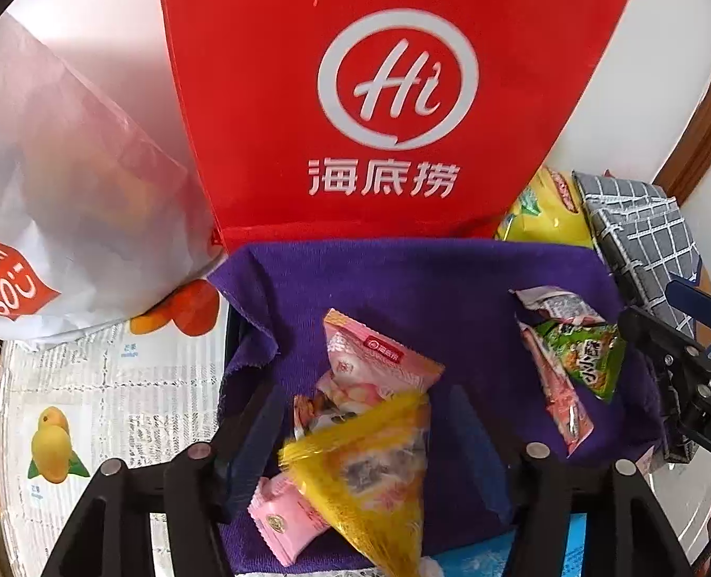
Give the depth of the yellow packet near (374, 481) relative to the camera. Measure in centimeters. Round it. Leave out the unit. 12
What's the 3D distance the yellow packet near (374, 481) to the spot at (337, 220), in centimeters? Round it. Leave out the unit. 16
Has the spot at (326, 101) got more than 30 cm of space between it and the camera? nope
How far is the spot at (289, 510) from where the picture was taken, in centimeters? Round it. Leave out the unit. 13
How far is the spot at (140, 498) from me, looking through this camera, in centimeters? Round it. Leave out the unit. 6
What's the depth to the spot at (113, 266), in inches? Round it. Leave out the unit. 6
